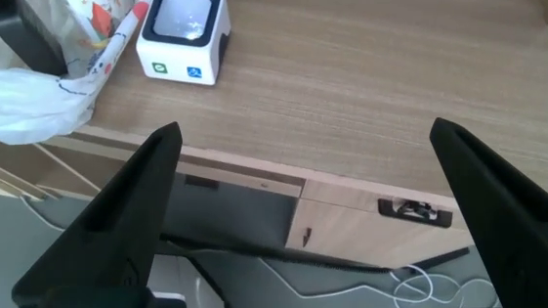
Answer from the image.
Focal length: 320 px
Range to point (254,241)?
It's about 102.0cm away.
Quick one: depth of point (478,40)?
48.5cm from the camera.
How far away from the viewer does point (365,86) sit?
It's roughly 43.6cm from the lens.
Out of point (369,103) and point (512,208), which is closer in?
It looks like point (512,208) is nearer.
Estimate how far from the lens point (506,247) is.
I'd say 7.9cm.
